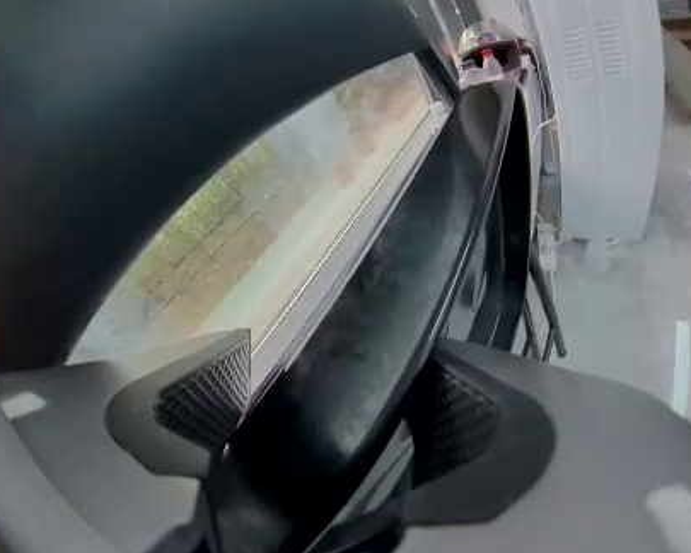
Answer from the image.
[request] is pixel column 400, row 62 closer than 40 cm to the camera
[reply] no
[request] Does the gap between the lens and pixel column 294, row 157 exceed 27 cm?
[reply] yes
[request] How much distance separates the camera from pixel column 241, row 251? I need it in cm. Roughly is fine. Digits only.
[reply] 48
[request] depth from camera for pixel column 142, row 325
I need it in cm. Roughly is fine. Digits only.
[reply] 37
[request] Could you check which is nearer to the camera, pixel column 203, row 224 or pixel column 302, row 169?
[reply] pixel column 203, row 224
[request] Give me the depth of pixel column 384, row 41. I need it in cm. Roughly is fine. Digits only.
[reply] 15
